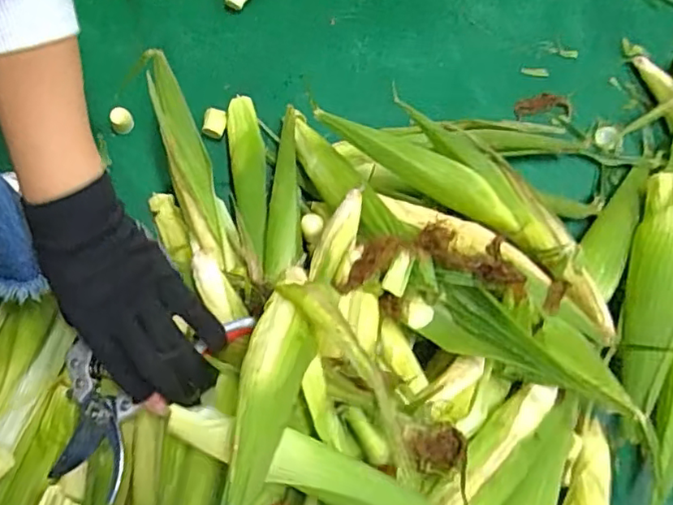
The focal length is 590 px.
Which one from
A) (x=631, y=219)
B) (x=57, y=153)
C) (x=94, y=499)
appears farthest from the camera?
(x=631, y=219)

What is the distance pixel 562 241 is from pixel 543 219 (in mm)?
22

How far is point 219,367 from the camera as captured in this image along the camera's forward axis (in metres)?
0.433

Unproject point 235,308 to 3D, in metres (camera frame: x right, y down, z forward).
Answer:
(-0.083, 0.044, 0.476)

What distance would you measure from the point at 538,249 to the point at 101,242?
1.156ft

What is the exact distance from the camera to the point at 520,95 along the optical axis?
0.657 m

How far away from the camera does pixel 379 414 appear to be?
0.401 metres

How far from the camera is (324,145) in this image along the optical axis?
0.545 m

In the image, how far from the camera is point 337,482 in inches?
14.32

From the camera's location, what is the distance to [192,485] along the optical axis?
395mm

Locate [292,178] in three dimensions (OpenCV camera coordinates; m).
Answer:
(-0.042, -0.069, 0.537)

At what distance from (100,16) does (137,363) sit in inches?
16.35

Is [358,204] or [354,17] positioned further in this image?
[354,17]

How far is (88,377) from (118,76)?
32.0 cm

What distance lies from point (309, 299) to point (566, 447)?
24.5cm

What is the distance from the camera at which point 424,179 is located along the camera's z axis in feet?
1.679

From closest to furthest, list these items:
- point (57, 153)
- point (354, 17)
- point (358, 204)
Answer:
point (57, 153) < point (358, 204) < point (354, 17)

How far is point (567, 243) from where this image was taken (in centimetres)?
52.1

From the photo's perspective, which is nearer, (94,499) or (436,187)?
(94,499)

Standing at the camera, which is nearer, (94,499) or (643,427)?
(94,499)

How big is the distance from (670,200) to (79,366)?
528 millimetres

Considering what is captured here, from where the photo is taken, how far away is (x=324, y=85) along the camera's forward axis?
62.1 cm

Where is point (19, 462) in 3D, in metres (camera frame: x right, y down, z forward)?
(-0.246, 0.163, 0.445)
